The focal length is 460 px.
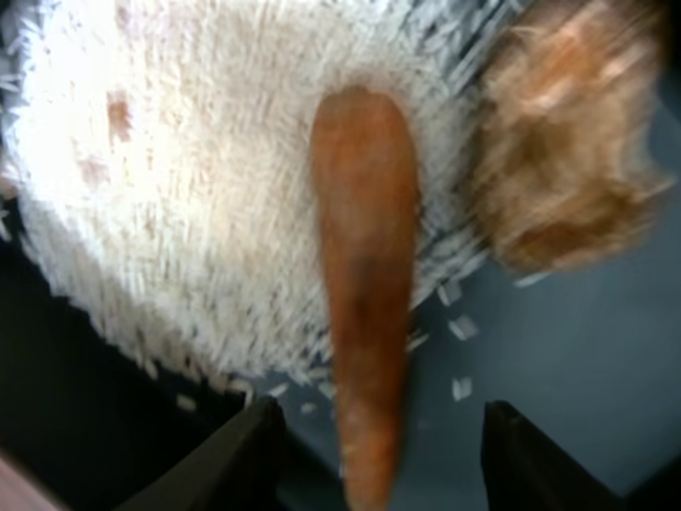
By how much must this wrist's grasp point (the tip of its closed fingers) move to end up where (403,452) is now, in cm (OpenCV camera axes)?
(1.2, 2.8, 4.8)

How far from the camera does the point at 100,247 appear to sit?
144 mm

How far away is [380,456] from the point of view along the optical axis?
0.418 feet

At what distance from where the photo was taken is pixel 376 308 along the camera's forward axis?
0.117m

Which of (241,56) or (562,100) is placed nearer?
(562,100)

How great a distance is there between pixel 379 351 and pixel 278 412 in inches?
1.30

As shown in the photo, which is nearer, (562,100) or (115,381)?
(562,100)

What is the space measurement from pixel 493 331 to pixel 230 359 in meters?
0.080

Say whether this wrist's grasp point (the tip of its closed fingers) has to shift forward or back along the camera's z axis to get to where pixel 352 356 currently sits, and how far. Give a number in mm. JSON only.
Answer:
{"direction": "forward", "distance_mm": 25}

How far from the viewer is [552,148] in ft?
0.345

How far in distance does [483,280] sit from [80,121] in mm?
124

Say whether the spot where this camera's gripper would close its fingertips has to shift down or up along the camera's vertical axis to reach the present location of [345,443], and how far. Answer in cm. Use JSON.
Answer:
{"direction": "down", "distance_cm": 1.9}

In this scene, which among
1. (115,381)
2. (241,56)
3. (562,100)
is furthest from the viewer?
(115,381)

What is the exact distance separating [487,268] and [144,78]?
0.110m

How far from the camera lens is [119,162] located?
13.7 centimetres

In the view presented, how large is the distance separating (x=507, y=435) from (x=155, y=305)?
0.360 feet

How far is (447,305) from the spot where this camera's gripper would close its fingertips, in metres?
0.049

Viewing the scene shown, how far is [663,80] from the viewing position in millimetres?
117

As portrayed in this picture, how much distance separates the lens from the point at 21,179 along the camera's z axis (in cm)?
14.4

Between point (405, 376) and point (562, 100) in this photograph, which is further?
point (405, 376)

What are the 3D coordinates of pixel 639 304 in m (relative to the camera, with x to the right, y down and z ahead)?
(0.088, 0.014, 0.127)

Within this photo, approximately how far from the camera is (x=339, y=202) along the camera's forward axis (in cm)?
11.2

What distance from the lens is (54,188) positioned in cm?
14.2

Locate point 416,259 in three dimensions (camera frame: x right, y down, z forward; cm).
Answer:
(2.2, 0.1, 13.2)

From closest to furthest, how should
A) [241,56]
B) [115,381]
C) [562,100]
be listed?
[562,100] < [241,56] < [115,381]

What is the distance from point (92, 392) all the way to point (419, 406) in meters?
0.098

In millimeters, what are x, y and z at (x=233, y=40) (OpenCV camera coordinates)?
(-29, -58, 128)
